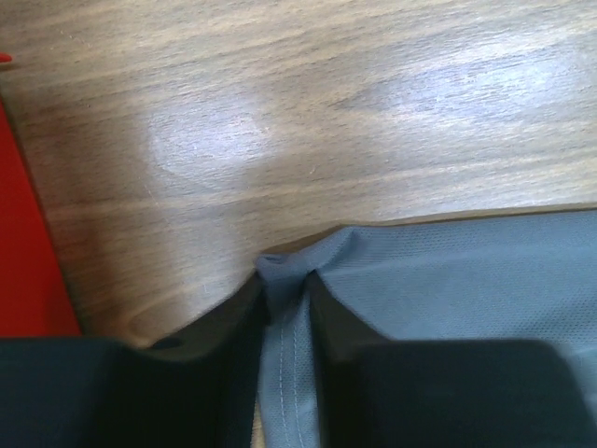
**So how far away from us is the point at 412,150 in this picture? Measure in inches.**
5.5in

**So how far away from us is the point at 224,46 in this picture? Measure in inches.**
5.0in

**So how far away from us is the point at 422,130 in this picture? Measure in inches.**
5.4in

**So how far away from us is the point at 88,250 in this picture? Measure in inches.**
5.9in

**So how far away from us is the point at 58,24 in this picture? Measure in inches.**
4.9in

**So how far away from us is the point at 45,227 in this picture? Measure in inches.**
5.5in

